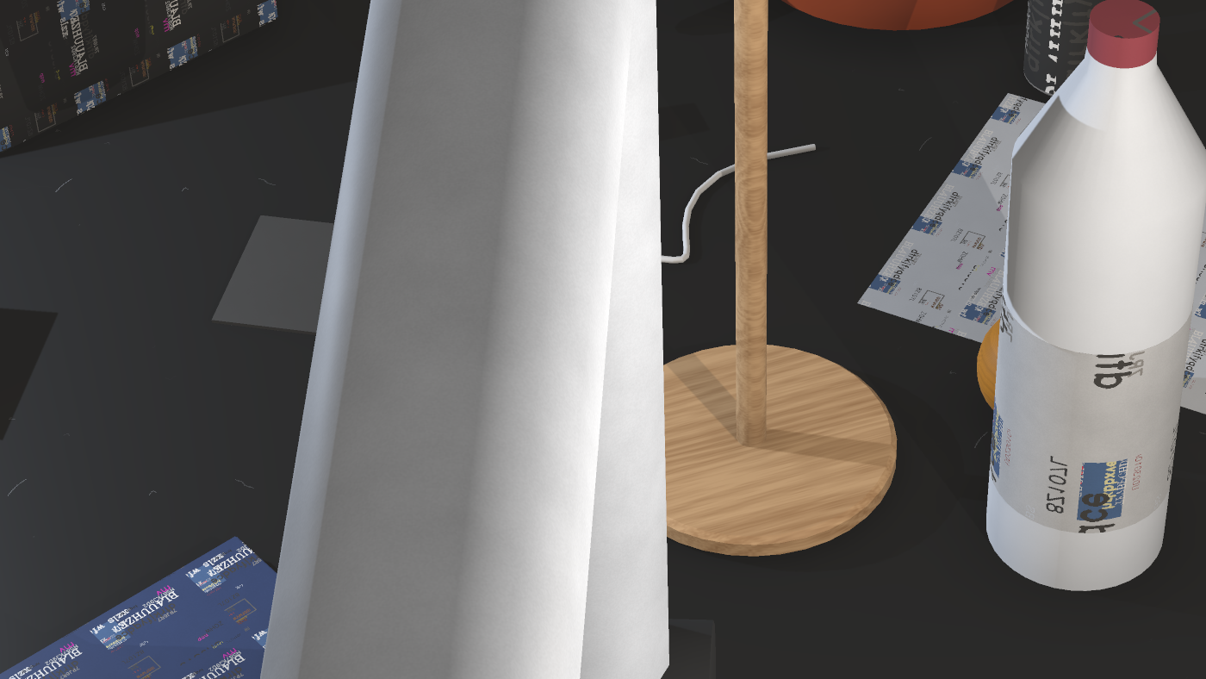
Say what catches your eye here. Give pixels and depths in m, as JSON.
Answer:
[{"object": "bottle", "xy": [1096, 314], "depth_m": 1.368}]

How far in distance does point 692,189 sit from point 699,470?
244 mm

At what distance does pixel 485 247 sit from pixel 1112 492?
0.746 m

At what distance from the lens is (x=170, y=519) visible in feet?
5.067

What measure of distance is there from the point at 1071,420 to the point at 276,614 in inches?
30.22

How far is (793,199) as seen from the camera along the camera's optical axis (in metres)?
1.720

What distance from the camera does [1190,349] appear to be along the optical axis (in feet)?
5.297

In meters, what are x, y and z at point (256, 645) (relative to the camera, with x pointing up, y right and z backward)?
(-0.147, -0.167, -1.461)

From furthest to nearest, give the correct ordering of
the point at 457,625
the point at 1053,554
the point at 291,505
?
the point at 1053,554 → the point at 291,505 → the point at 457,625

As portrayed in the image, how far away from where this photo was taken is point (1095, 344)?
54.31 inches

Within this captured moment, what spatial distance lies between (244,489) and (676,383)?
0.757ft

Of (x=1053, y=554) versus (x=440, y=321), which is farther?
(x=1053, y=554)

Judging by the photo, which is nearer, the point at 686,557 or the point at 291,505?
the point at 291,505

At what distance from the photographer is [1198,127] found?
1.757 meters

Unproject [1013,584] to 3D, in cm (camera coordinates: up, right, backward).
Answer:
(-12.0, 20.1, -149.1)

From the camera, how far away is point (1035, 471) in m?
1.445

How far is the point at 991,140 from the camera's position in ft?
5.756

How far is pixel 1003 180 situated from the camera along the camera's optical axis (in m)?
1.726
